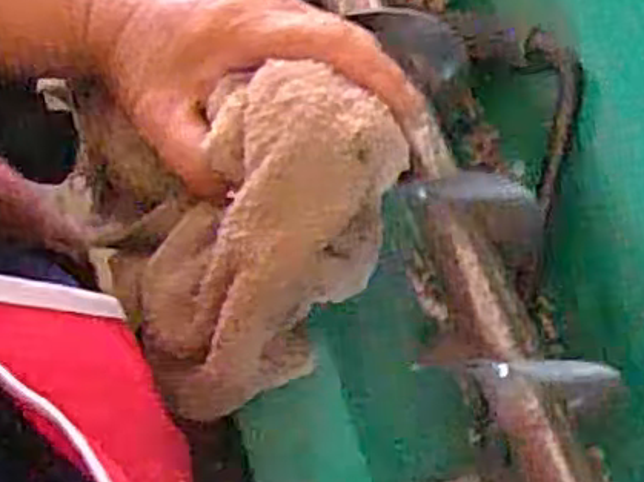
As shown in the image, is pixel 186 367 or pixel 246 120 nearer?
pixel 246 120

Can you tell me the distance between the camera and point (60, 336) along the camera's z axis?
1.041 feet

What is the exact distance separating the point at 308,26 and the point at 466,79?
12.2 centimetres

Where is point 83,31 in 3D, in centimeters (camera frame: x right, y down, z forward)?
(-10.1, -8.9, 40.6)

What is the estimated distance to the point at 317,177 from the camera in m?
0.33

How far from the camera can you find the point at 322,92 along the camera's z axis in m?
0.34

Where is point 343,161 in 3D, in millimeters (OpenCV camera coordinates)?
(7, -27, 334)

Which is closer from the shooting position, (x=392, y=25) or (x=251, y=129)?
(x=251, y=129)

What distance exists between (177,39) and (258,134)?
70mm

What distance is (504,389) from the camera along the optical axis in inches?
15.16

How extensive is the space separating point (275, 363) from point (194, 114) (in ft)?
0.36

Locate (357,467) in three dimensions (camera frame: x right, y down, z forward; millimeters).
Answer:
(15, 98, 416)

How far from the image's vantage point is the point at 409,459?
1.362 ft

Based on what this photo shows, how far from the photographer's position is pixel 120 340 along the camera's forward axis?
0.35 metres

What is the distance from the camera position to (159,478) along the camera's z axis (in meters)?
0.35

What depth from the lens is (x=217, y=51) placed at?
0.38 metres

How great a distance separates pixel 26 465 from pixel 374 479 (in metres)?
0.19

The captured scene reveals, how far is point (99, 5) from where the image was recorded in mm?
410

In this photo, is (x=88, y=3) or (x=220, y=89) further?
(x=88, y=3)

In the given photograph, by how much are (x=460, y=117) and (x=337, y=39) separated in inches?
4.85

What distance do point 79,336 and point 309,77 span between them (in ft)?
0.40
